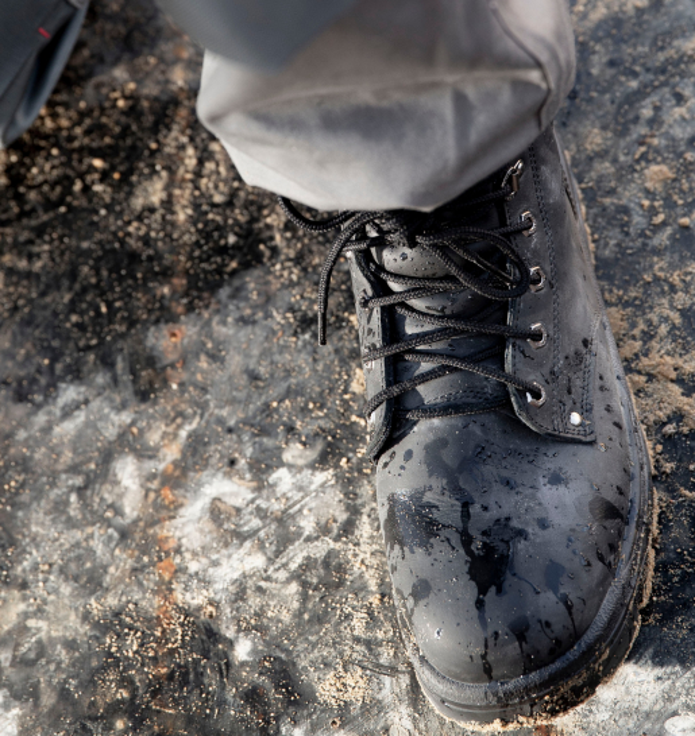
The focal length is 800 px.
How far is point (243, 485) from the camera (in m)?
0.429
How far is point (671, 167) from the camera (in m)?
0.435
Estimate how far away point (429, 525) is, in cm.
33.4
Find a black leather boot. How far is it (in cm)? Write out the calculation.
Location: (498, 440)
Endpoints: (466, 193), (535, 711)
Size in the image = √((535 − 466)² + (711 − 193)²) = 523 px
True size ≈ 22.0 cm
Distance from the camera = focal length × true size ÷ size in the image = 800 × 22.0 ÷ 523 = 33.7 cm
